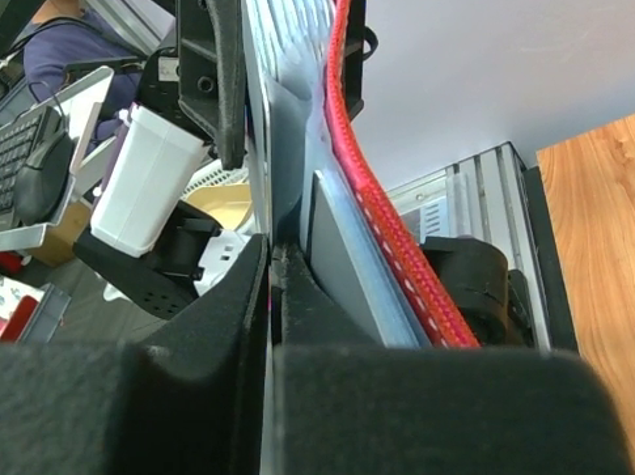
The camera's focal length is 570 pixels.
Give me the side offset to the red stitched cover near (432,304), measured from the fingertips. I need it in m.
Answer:
right: 0.03 m
depth of the red stitched cover near (432,304)
I need it in m.
Answer:
0.10 m
